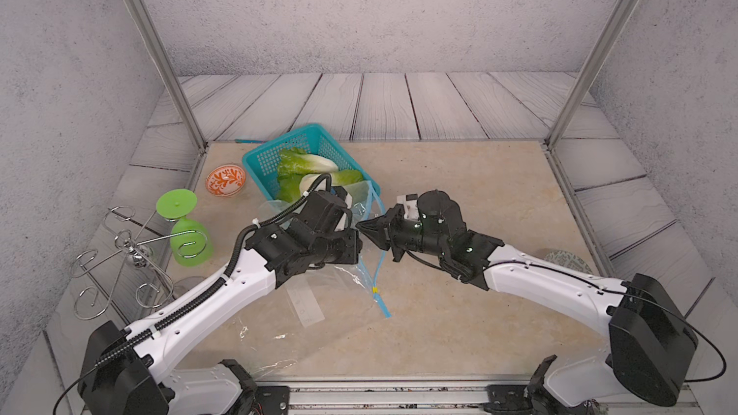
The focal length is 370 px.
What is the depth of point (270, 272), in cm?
50.9
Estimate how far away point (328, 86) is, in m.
1.118
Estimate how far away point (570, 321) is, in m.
0.858
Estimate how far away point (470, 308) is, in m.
0.883
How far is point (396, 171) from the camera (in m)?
1.171
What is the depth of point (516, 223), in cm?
103.2
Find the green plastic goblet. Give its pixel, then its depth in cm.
(191, 244), 68.0 cm
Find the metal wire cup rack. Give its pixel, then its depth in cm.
(137, 250), 65.0 cm
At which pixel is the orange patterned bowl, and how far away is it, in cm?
(227, 179), 111.1 cm
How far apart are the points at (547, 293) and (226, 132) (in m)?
1.059
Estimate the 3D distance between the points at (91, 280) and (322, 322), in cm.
49.1
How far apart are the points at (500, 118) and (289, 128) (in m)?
0.692
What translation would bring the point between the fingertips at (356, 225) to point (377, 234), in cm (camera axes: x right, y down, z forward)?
3.8, 0.6, -6.7
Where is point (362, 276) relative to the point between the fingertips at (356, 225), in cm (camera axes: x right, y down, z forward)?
1.2, 10.5, -0.3
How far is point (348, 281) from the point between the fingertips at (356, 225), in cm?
11.9
